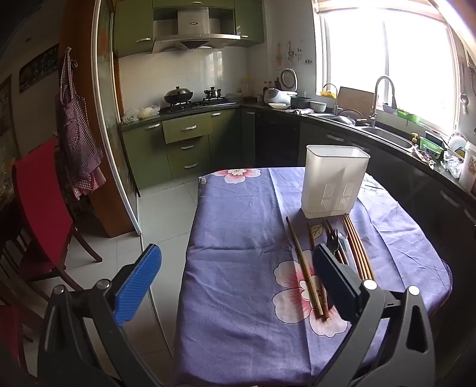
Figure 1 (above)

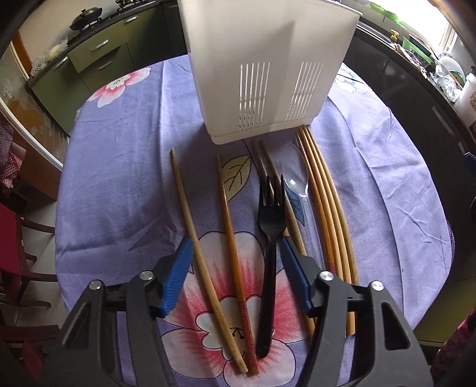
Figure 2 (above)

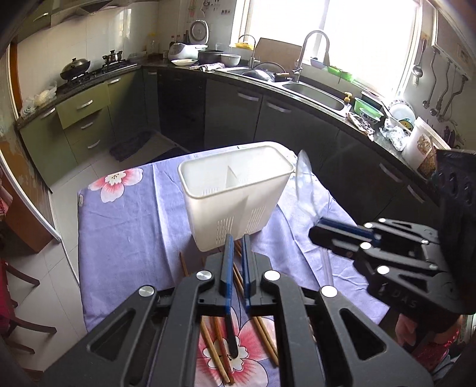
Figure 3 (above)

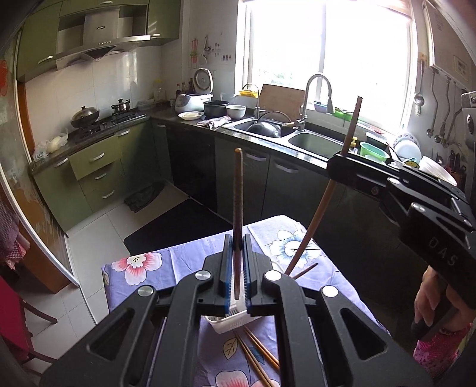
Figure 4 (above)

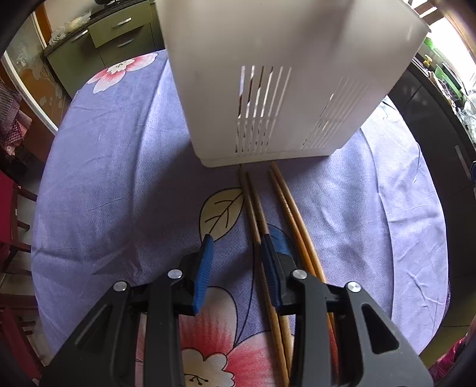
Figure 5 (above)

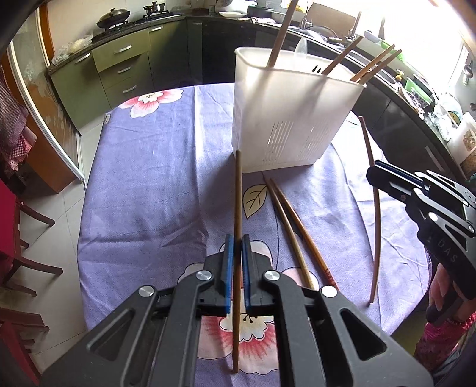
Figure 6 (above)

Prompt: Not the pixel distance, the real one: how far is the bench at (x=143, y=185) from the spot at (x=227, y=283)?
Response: 0.21 m

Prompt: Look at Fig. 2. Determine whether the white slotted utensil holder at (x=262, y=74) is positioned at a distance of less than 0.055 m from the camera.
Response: nope

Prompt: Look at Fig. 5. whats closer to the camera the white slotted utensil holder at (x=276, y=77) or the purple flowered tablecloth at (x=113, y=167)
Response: the white slotted utensil holder

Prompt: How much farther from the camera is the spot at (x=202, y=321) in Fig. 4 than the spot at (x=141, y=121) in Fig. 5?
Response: 0.16 m

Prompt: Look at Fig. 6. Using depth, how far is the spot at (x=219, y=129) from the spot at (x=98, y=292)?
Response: 0.31 m

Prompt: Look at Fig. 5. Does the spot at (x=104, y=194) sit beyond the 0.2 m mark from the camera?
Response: nope

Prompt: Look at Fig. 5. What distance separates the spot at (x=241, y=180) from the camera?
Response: 0.15 m

